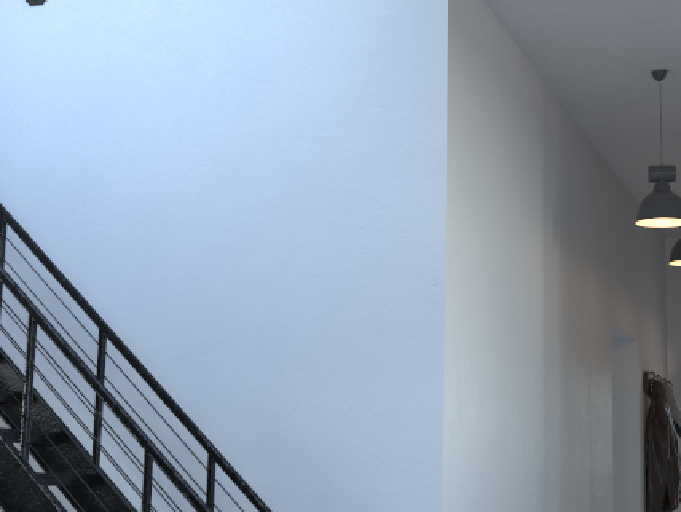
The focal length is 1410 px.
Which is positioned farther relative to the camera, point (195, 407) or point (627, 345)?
point (627, 345)

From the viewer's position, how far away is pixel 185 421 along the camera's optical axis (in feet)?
19.6

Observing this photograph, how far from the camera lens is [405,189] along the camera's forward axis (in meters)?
6.13

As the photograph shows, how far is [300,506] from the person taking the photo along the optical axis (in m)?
6.07

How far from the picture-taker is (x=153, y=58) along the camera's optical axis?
667cm

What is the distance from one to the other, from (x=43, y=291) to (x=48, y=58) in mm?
1146

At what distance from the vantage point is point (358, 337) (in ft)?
20.0

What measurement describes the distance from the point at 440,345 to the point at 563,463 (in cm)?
257

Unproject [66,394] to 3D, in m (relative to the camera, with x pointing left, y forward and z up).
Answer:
(1.26, 6.55, -0.64)

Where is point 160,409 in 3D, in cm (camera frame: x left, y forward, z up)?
(81, 637, -69)

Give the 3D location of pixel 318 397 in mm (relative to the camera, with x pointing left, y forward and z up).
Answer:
(96, 6117, -612)

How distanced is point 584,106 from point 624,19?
5.34ft

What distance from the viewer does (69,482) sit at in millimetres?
5948

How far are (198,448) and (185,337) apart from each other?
1.65 feet

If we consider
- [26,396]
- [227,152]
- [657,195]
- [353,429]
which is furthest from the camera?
[657,195]

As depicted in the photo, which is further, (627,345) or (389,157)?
(627,345)

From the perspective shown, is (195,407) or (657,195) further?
(657,195)

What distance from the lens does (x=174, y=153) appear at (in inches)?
258

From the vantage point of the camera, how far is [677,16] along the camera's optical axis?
6.96 metres

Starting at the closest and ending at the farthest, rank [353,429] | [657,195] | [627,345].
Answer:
[353,429] < [657,195] < [627,345]

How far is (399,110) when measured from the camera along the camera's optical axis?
620 centimetres

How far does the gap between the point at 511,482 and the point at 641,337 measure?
4680 mm

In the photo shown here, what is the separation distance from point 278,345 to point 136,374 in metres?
0.70
